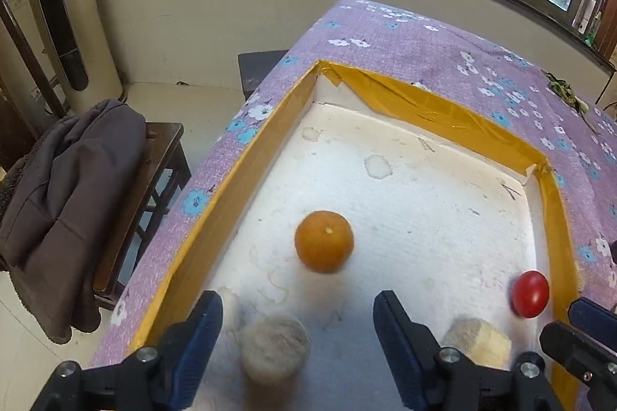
How wide is the orange seen at (324, 240) where the fingers would close on it in centimeters?
Answer:
3.0
The red tomato seen at (531, 287) to the orange seen at (324, 240), how far in centimeters?
Answer:
14.4
